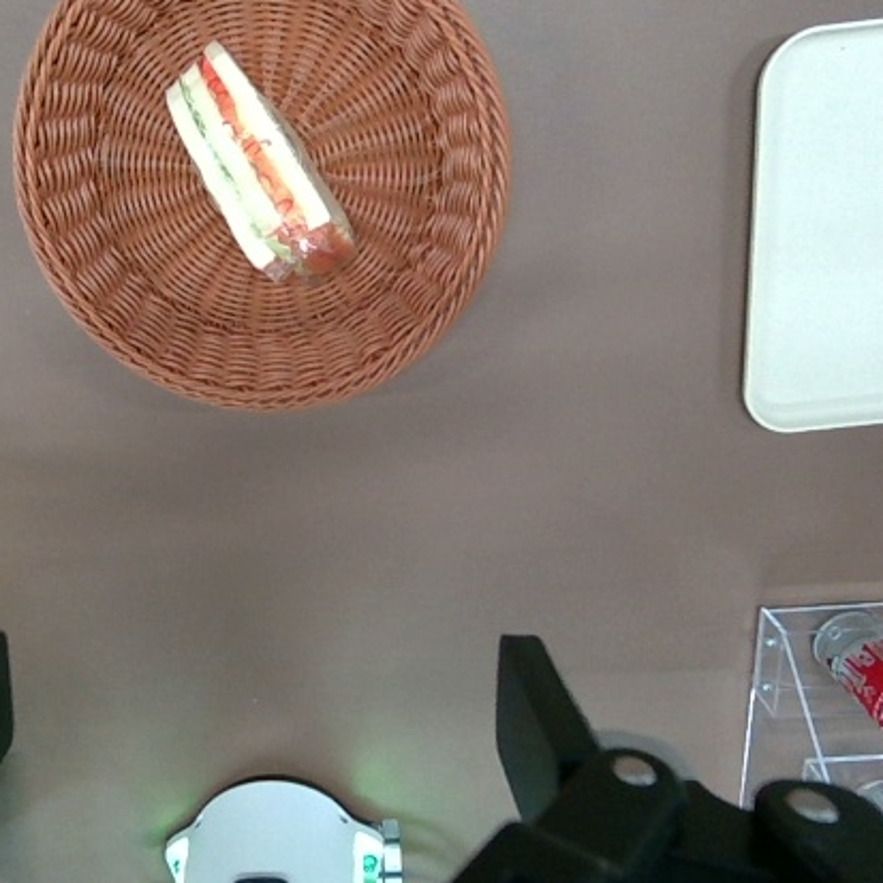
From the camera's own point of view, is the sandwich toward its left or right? left
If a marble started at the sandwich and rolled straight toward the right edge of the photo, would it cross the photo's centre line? yes
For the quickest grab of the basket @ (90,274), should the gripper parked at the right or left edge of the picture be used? left
